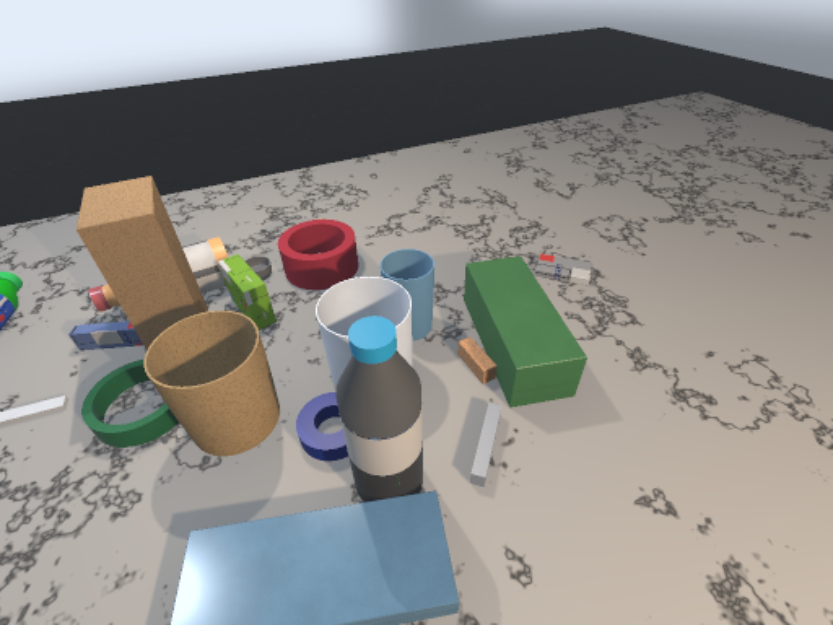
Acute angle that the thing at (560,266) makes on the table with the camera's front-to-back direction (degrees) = 69
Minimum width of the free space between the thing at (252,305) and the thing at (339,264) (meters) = 0.049
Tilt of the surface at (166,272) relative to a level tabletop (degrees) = 90
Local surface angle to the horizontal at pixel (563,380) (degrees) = 90
